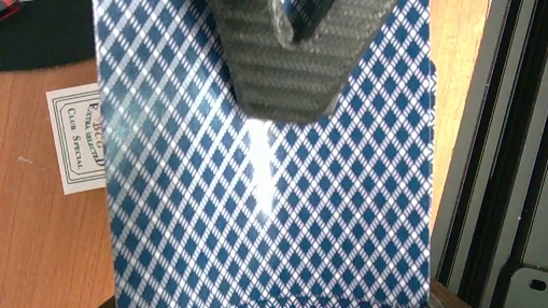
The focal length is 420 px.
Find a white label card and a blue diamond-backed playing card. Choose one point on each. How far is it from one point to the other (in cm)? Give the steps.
White label card: at (74, 106), depth ≈ 25.8 cm
Blue diamond-backed playing card: at (270, 250), depth ≈ 7.5 cm
Offset across the image ≈ 13.4 cm
Depth offset = 25.8 − 7.5 = 18.3 cm
Distance = √(offset across the image² + depth offset²) = √(13.4² + 18.3²) = 22.7 cm
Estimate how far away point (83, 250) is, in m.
0.280
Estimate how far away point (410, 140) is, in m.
0.077
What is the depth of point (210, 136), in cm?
7.2
